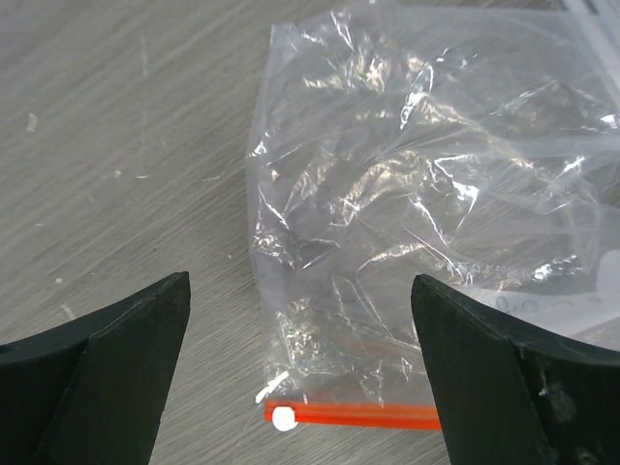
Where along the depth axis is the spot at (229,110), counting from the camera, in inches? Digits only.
9.9
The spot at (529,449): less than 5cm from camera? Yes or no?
No
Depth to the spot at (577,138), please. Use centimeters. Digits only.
23.5
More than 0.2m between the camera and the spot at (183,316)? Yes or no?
No
